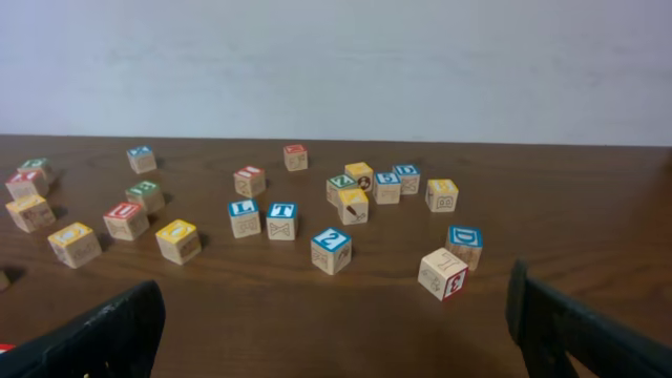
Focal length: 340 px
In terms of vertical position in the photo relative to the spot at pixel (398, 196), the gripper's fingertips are further down.
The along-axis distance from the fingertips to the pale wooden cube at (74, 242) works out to 0.209 meters.
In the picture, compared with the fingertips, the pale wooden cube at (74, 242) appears higher.
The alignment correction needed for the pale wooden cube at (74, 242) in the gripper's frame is 0.259 meters left and 0.118 meters down.
